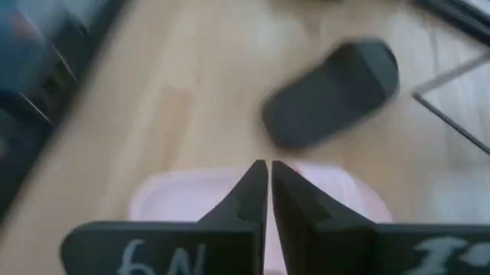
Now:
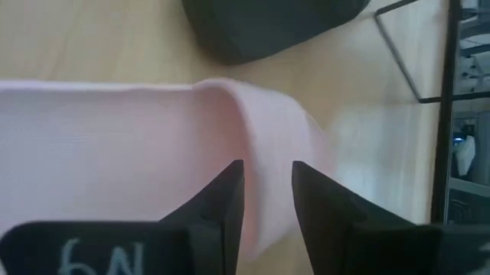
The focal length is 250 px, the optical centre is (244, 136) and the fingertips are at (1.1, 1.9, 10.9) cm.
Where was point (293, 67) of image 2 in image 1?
[348, 146]
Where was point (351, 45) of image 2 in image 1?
[402, 121]
